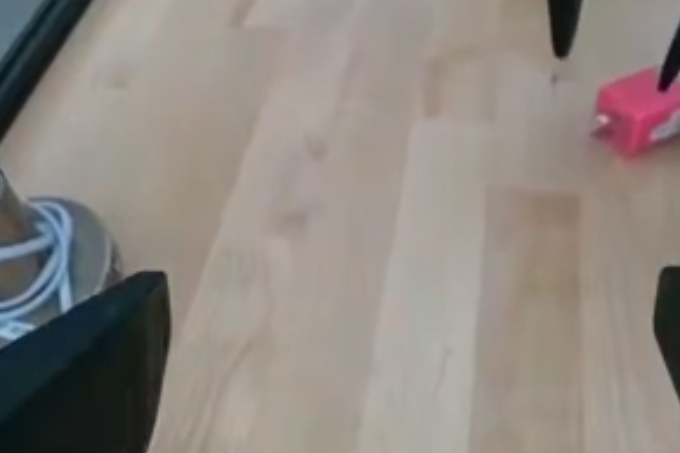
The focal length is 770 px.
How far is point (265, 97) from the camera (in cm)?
47.9
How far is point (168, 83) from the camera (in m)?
0.498
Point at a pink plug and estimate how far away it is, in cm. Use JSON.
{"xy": [641, 114], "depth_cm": 40.2}
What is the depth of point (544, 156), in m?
0.426
